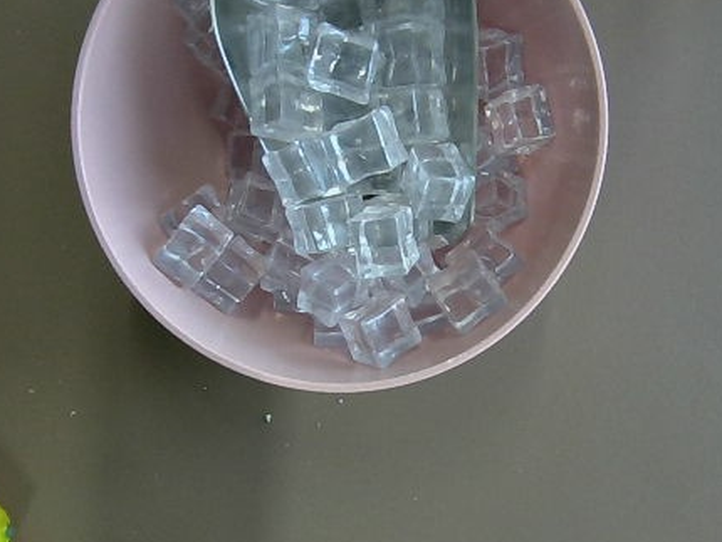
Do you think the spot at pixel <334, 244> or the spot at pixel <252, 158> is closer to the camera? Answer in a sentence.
Between the spot at pixel <334, 244> and the spot at pixel <252, 158>, the lens is nearest to the spot at pixel <334, 244>.
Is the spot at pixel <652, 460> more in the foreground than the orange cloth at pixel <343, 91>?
There isn't an orange cloth in this view.
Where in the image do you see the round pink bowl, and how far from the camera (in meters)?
<113, 61>, 0.308 metres
